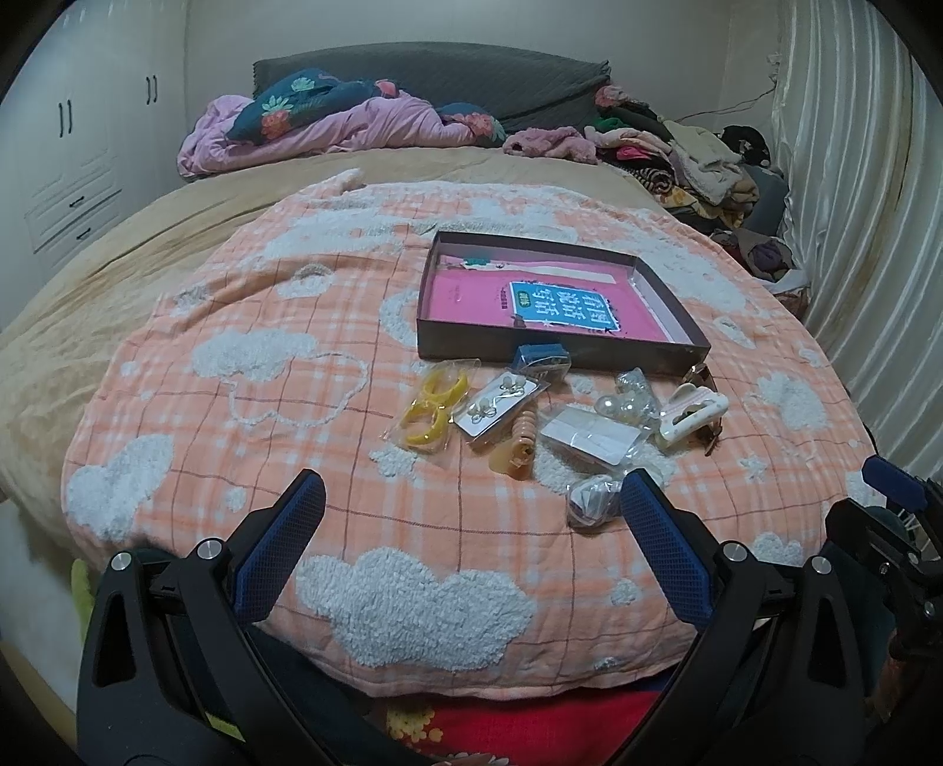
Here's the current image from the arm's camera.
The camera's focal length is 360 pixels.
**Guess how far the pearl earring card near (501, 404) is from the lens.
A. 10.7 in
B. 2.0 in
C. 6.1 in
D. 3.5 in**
A

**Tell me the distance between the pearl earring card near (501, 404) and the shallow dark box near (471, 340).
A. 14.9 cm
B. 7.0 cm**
B

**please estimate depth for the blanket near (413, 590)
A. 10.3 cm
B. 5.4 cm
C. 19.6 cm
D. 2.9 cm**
C

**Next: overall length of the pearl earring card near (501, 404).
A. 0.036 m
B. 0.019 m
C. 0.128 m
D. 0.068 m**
D

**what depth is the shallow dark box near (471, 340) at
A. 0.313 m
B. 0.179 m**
A

